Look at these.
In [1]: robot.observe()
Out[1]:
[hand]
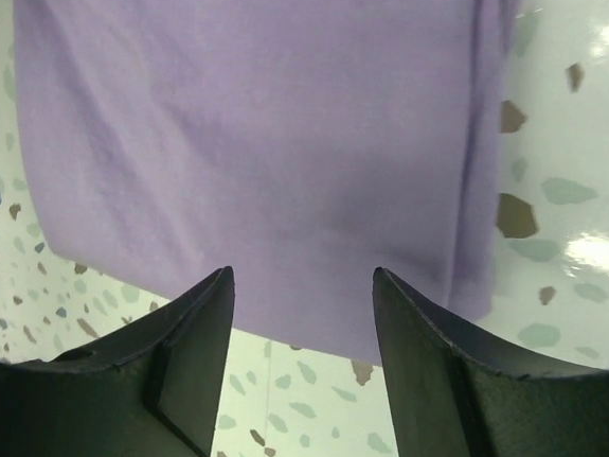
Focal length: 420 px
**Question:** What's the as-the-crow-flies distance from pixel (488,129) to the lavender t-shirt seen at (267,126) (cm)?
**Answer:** 9.5 cm.

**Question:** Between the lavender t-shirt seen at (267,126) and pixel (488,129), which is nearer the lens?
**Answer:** Pixel (488,129).

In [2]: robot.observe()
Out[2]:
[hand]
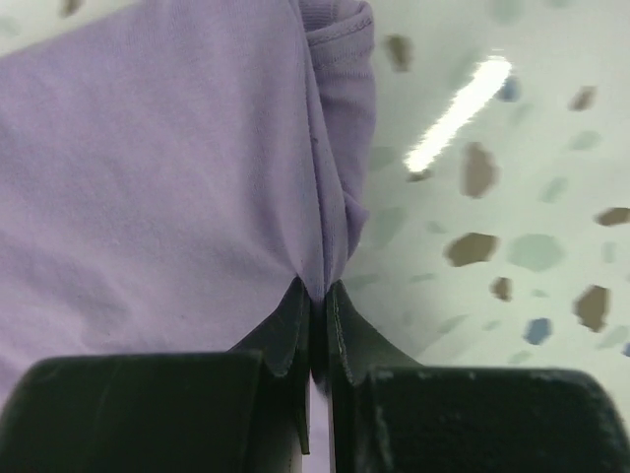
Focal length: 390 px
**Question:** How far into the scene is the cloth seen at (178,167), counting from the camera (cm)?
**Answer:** 15.3 cm.

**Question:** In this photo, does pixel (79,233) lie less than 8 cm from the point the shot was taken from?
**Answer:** No.

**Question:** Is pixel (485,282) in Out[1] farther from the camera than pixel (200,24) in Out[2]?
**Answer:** Yes.

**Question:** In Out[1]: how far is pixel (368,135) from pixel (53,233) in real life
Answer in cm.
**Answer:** 24.1 cm.

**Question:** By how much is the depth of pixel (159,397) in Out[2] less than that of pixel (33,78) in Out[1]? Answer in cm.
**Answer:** 22.0 cm.

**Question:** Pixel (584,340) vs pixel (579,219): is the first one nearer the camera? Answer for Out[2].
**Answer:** No.

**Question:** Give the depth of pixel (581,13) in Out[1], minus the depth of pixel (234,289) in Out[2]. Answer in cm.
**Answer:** -4.3 cm.

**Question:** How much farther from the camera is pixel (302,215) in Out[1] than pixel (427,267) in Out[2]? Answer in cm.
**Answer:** 3.1 cm.

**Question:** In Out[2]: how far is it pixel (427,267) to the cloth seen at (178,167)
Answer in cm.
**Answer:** 11.3 cm.

